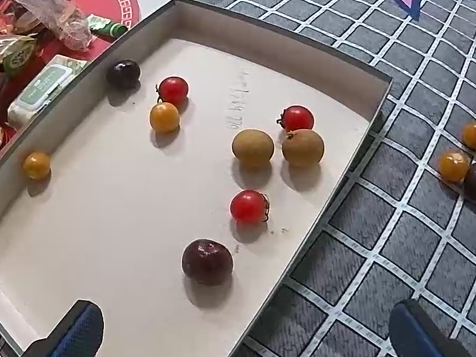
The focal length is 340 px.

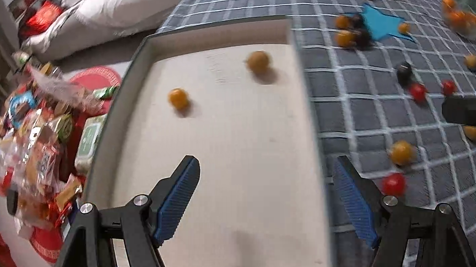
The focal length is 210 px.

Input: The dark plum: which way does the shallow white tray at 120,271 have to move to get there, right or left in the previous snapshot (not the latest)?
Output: right
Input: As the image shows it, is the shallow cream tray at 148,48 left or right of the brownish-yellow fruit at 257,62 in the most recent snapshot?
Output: left
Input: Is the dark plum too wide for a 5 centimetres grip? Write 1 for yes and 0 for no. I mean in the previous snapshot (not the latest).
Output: 0
